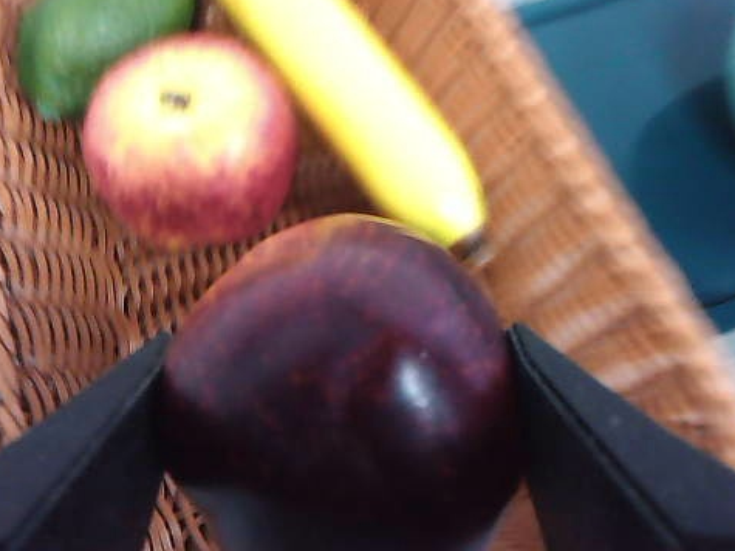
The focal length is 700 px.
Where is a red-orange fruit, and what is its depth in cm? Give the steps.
Location: (192, 135)
Edges: (82, 140), (296, 140)
Apparent span = 296 - 82 = 214 px
True span ~ 6.7 cm
Distance from the camera = focal length * true span / apparent span = 700 * 6.7 / 214 = 21.9 cm
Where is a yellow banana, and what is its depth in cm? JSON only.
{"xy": [302, 41], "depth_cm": 25.4}
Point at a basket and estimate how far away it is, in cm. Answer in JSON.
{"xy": [10, 274], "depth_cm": 21.4}
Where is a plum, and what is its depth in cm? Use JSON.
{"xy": [341, 381], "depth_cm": 8.7}
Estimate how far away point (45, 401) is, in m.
0.202
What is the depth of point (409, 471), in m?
0.086
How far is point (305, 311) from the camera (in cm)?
9.3
